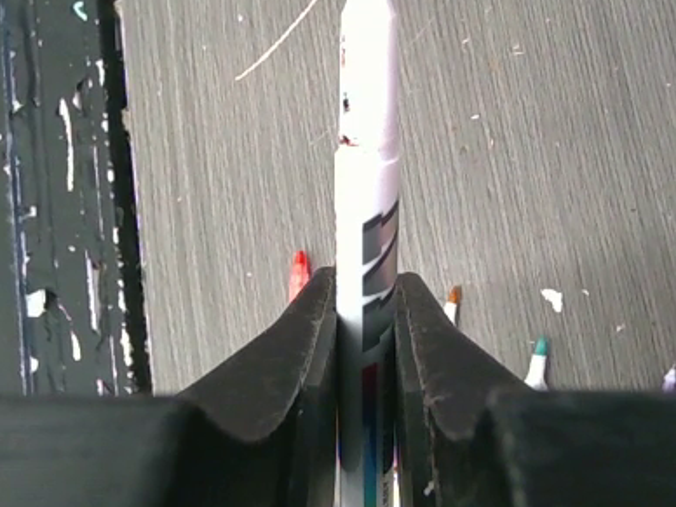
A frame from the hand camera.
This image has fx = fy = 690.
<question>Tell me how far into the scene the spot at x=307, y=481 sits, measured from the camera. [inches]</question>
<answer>3.0 inches</answer>
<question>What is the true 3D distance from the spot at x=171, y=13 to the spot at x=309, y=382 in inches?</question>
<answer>12.0 inches</answer>
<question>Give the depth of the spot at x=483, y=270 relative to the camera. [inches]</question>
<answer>11.2 inches</answer>
